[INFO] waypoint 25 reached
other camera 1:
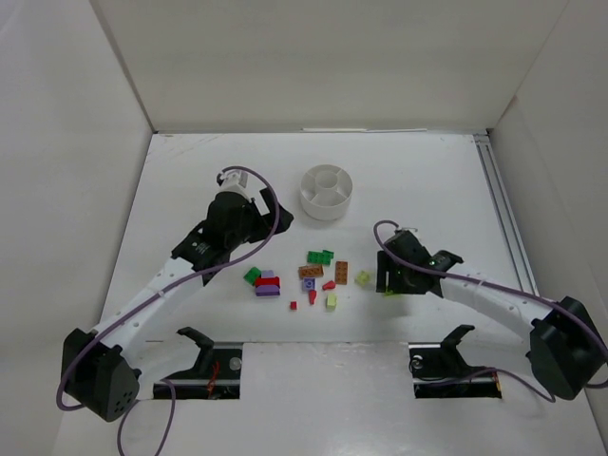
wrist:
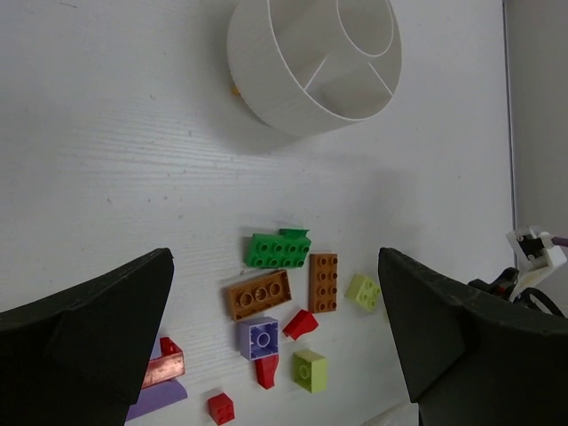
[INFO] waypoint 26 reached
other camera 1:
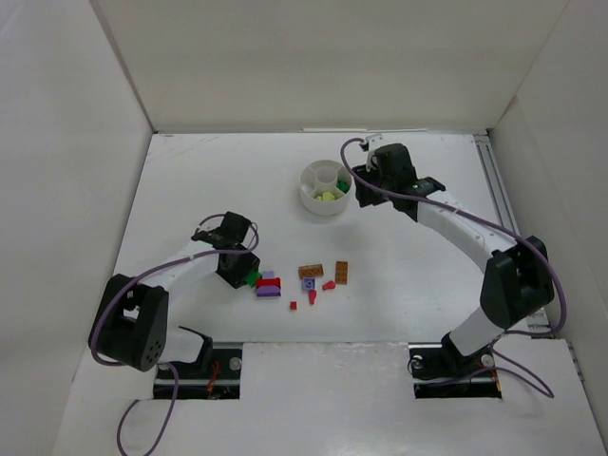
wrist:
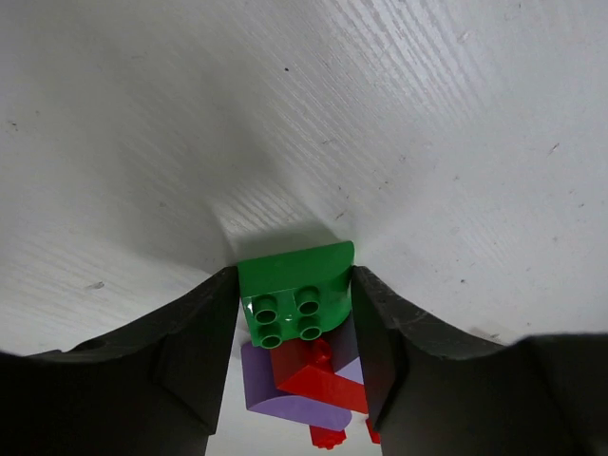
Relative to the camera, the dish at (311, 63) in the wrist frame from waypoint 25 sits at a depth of 278 millimetres.
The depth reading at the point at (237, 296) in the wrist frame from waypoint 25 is 320 millimetres.
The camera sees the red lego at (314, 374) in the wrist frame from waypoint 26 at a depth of 150 millimetres.
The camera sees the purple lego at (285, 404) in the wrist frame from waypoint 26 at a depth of 161 millimetres.
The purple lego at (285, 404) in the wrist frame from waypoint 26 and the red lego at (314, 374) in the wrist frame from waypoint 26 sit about 24 millimetres from each other.
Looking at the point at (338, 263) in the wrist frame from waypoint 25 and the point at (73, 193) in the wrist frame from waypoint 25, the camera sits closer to the point at (73, 193) in the wrist frame from waypoint 25.
